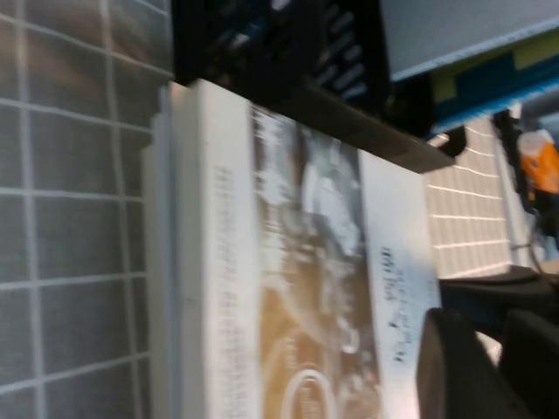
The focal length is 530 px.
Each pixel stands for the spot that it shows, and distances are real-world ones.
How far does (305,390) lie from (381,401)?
0.070m

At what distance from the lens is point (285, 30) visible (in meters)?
0.280

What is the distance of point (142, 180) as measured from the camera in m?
0.294

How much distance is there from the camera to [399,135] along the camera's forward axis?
14.57 inches

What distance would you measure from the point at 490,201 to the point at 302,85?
0.725 metres

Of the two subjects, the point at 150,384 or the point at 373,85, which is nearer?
the point at 150,384

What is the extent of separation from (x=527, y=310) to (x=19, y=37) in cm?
34.3

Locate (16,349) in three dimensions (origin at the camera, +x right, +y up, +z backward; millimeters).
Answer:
(-108, -55, -221)

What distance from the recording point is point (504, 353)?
11.2cm

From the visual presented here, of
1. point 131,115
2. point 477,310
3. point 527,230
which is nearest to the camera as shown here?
point 131,115

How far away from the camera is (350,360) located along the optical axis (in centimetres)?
28.2

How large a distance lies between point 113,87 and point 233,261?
0.437ft

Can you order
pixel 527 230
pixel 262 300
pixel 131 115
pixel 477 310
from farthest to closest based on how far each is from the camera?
pixel 527 230 > pixel 477 310 > pixel 131 115 > pixel 262 300

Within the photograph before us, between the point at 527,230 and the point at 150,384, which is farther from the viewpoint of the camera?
the point at 527,230

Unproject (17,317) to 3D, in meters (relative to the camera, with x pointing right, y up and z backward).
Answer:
(-0.109, -0.043, -0.224)

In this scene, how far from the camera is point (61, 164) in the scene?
0.257 metres

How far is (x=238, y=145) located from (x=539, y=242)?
44.16 inches

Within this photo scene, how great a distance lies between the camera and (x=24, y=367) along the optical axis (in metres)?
0.221

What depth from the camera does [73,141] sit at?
26.6 cm

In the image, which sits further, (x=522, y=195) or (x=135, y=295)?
(x=522, y=195)

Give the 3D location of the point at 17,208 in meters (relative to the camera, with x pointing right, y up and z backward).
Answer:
(-0.114, 0.004, -0.234)

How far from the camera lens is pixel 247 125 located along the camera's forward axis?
25.7 cm

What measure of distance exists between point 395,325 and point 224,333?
148 millimetres
